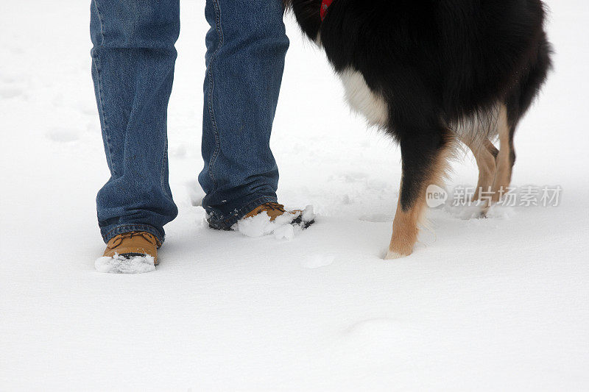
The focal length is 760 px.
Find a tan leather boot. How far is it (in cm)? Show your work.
Location: (279, 212)
Endpoints: (249, 211), (314, 221)
Size in the image = √((314 - 249)² + (221 - 211)²) = 66 px
True size ≈ 11.0 cm
Depth = focal length · true size / size in the image = 760 · 11.0 / 66 = 126.7 cm
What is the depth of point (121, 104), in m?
1.149
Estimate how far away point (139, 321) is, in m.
0.932
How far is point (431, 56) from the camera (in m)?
1.085
